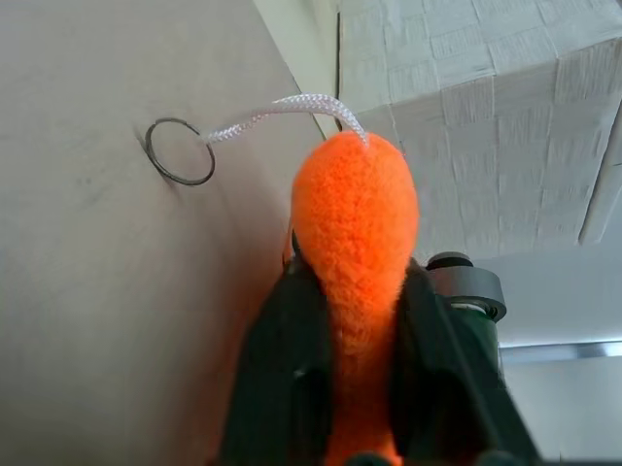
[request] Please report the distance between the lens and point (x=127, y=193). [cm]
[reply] Around 8.4 cm.
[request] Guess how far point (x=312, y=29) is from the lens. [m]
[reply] Around 0.232 m.
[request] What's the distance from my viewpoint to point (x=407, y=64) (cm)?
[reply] Around 25.1 cm.
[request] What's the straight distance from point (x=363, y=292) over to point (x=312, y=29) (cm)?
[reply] Around 21.4 cm.
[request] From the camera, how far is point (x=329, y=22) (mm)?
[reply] Around 276 mm.
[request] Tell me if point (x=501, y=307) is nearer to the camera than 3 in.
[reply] Nope.
